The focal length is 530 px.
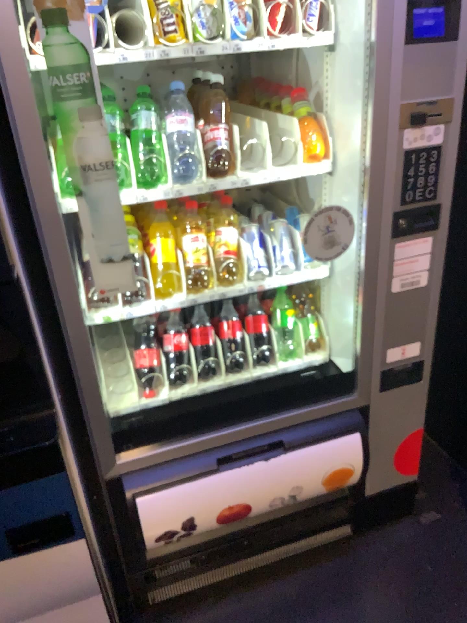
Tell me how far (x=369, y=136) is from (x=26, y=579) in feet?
3.73

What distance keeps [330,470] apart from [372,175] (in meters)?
0.73

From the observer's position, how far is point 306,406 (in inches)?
51.7

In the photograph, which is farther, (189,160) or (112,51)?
(189,160)

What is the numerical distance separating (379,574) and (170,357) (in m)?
0.85

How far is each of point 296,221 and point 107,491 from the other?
2.76 ft

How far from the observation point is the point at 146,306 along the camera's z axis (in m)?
1.21

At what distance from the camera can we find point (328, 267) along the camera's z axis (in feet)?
4.49

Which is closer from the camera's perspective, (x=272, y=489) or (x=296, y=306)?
(x=272, y=489)

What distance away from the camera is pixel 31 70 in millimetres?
834

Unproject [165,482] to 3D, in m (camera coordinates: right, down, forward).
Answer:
(-0.15, 0.41, 1.21)

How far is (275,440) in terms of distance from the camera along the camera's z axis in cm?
130

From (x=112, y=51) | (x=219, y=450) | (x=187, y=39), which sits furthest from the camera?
(x=219, y=450)

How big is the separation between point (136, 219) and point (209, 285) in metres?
0.27

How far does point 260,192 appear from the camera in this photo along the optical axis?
1.69 metres

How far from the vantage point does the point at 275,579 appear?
59.5 inches

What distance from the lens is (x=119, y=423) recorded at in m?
1.23

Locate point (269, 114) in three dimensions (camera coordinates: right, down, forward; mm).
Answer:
(94, -477, 1319)

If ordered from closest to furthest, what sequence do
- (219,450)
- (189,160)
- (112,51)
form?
(112,51)
(189,160)
(219,450)

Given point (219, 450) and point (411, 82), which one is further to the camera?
point (219, 450)

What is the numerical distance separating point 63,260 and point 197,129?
0.45 m

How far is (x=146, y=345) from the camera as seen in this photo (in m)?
1.58

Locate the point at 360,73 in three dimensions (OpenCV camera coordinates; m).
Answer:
(0.27, -0.49, 1.12)
